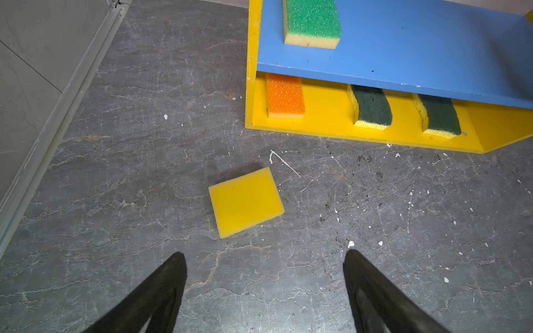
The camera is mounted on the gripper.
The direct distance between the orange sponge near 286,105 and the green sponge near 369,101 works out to 17 centimeters.
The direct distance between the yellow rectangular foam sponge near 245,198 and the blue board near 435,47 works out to 35 centimeters.
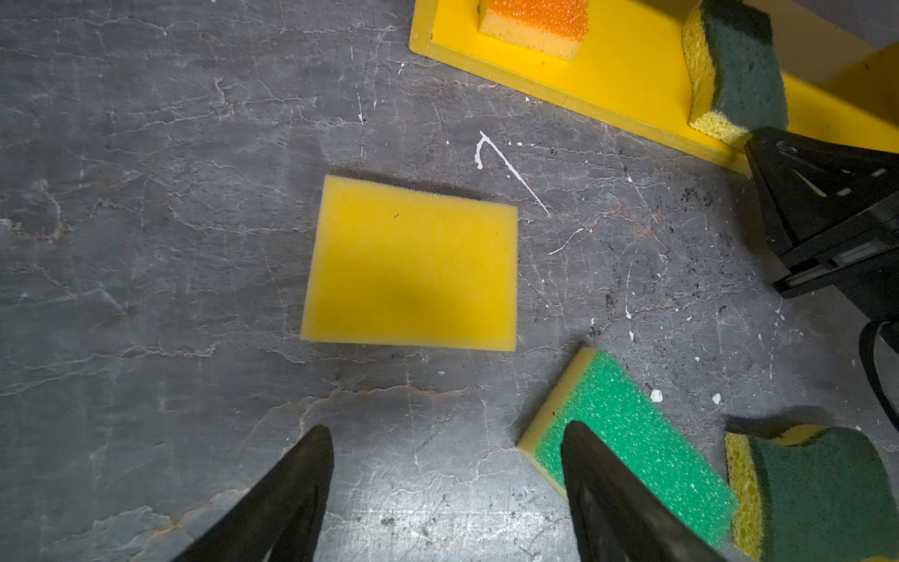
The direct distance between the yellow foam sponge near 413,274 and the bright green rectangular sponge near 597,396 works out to 12 centimeters.
